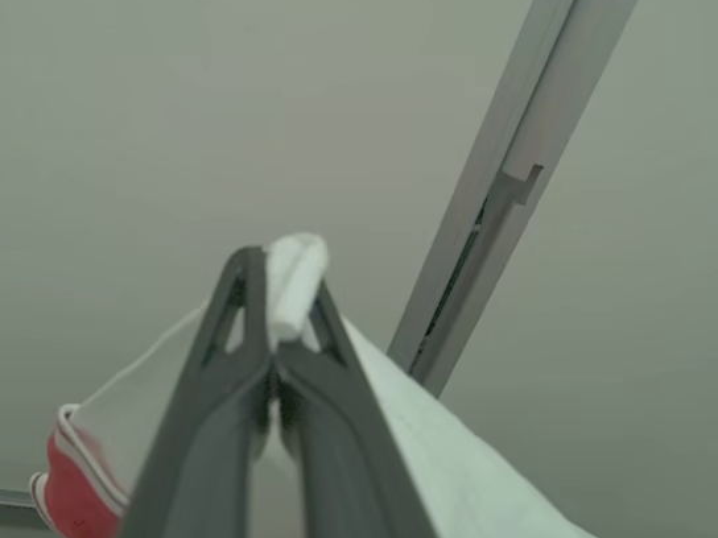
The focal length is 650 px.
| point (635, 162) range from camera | 52.3 centimetres |
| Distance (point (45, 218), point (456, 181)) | 31.8 centimetres |
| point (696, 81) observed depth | 50.1 centimetres |
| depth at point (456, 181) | 50.8 centimetres |
